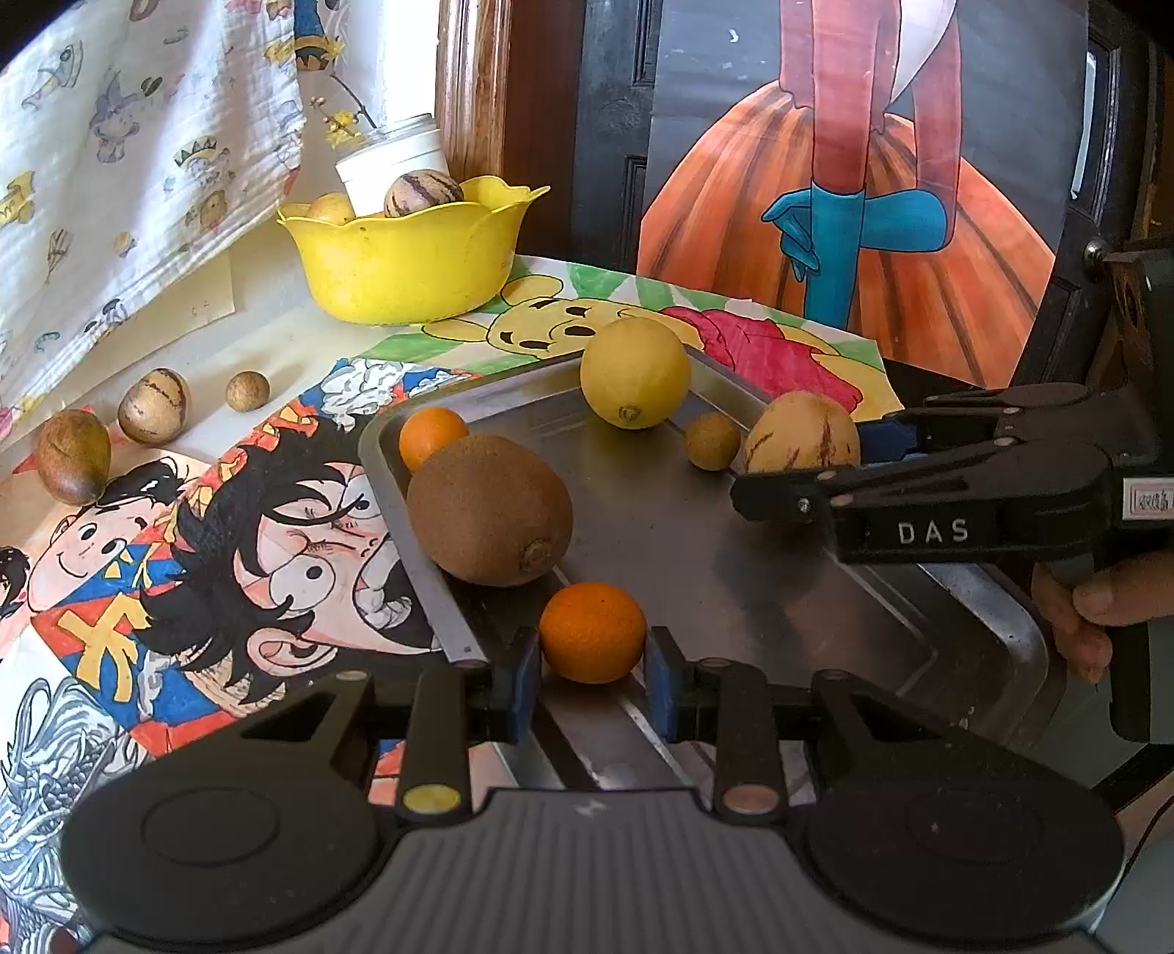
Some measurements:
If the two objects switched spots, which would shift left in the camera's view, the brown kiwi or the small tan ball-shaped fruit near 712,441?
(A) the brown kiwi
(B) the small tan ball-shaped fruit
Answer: B
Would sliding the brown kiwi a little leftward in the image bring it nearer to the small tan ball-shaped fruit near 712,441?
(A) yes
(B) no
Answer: B
